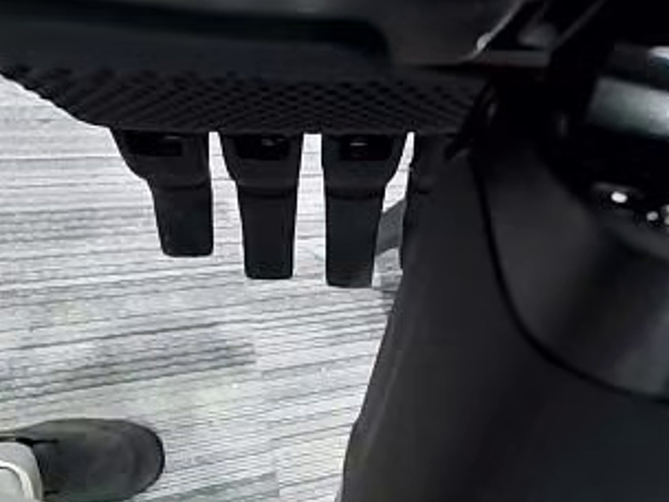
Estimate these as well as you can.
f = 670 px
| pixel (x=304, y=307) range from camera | 57 cm |
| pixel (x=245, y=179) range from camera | 15 cm |
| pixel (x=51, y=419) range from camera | 50 cm |
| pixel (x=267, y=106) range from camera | 9 cm |
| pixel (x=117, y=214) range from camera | 53 cm |
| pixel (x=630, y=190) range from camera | 5 cm |
